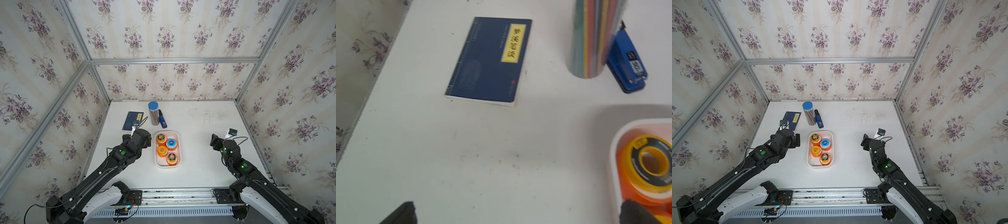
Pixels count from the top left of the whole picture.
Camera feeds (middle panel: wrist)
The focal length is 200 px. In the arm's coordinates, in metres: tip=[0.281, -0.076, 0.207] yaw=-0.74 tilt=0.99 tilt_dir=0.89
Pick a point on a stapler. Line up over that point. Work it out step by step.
Stapler: at (627, 65)
Where the gripper would land: (537, 216)
Offset right in the image ≈ 0.146 m
Offset up in the image ≈ 0.190 m
Image right, in the arm's axes = (cos(yaw), sin(yaw)) = (cos(-0.74), sin(-0.74)) = (0.738, -0.674)
Image up, in the arm's axes = (-sin(yaw), cos(yaw)) = (0.674, 0.738)
Move = offset right * image right + offset up * image up = 0.146 * (0.738, -0.674) + 0.190 * (0.674, 0.738) = (0.236, 0.042) m
Target = tip + move = (0.281, -0.076) + (0.236, 0.042) = (0.517, -0.034) m
Length of the move = sqrt(0.236^2 + 0.042^2) = 0.240 m
Lined up before the move (within 0.02 m)? 0.240 >= 0.02, so no
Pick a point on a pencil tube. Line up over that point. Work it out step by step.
Pencil tube: at (599, 11)
Where the gripper would land: (537, 216)
Offset right in the image ≈ 0.084 m
Offset up in the image ≈ 0.199 m
Image right, in the arm's axes = (cos(yaw), sin(yaw)) = (cos(-0.74), sin(-0.74)) = (0.738, -0.674)
Image up, in the arm's axes = (-sin(yaw), cos(yaw)) = (0.674, 0.738)
Move = offset right * image right + offset up * image up = 0.084 * (0.738, -0.674) + 0.199 * (0.674, 0.738) = (0.196, 0.090) m
Target = tip + move = (0.281, -0.076) + (0.196, 0.090) = (0.477, 0.014) m
Length of the move = sqrt(0.196^2 + 0.090^2) = 0.216 m
Lined up before the move (within 0.02 m)? 0.216 >= 0.02, so no
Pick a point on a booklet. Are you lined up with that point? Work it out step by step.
Booklet: at (489, 62)
Where the gripper would land: (537, 216)
Offset right in the image ≈ -0.083 m
Offset up in the image ≈ 0.239 m
Image right, in the arm's axes = (cos(yaw), sin(yaw)) = (cos(-0.74), sin(-0.74)) = (0.738, -0.674)
Image up, in the arm's axes = (-sin(yaw), cos(yaw)) = (0.674, 0.738)
Move = offset right * image right + offset up * image up = -0.083 * (0.738, -0.674) + 0.239 * (0.674, 0.738) = (0.100, 0.232) m
Target = tip + move = (0.281, -0.076) + (0.100, 0.232) = (0.381, 0.156) m
Length of the move = sqrt(0.100^2 + 0.232^2) = 0.253 m
Lined up (within 0.02 m)? 0.253 >= 0.02, so no
